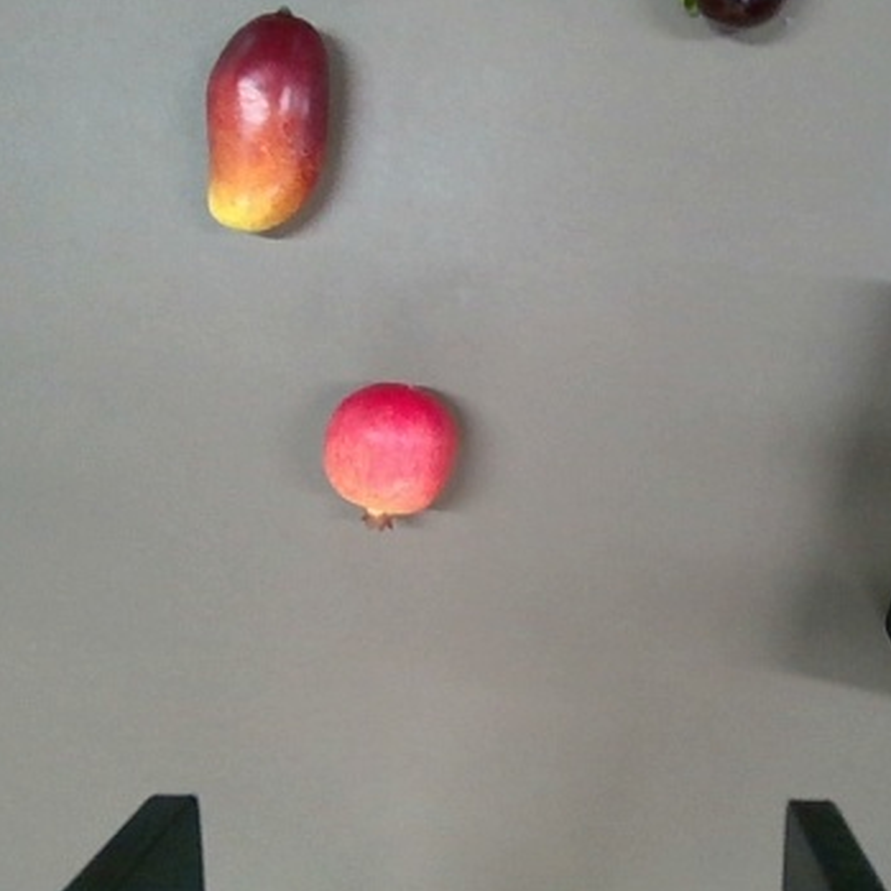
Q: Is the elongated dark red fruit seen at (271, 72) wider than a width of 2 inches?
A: yes
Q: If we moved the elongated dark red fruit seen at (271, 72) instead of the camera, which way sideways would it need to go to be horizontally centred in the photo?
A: right
